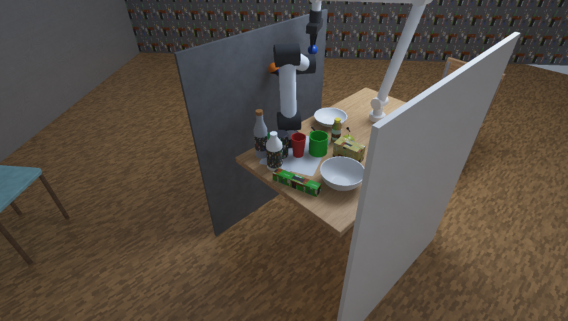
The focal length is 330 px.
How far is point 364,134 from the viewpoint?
1634 mm

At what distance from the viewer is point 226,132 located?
1.886 meters

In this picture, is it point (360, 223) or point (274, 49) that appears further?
point (274, 49)

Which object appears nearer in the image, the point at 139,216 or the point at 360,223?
the point at 360,223

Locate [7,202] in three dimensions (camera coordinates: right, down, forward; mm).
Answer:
(-1603, 247, 1903)

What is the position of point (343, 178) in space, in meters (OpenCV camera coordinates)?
(0.251, 0.077, 1.371)

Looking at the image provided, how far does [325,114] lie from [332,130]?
0.773ft

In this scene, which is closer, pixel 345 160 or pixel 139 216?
pixel 345 160

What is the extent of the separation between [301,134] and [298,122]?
2.17 inches

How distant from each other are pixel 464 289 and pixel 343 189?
1.236 meters

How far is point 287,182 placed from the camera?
1337 millimetres

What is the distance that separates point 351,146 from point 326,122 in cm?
33.8

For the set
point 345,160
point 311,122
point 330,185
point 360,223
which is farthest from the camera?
point 311,122

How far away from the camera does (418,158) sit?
1153 mm

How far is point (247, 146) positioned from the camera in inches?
81.20

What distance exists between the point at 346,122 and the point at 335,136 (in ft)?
0.692

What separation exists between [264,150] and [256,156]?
0.051 m

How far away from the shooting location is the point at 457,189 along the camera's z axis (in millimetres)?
2582

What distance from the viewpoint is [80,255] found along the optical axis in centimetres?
214.8

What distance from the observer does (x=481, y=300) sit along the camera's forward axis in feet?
6.130

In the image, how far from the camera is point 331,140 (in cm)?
158.4

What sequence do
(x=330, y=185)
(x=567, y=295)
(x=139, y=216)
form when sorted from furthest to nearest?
(x=139, y=216) → (x=567, y=295) → (x=330, y=185)

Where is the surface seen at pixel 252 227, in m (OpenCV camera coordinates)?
(-0.224, 0.470, 2.314)
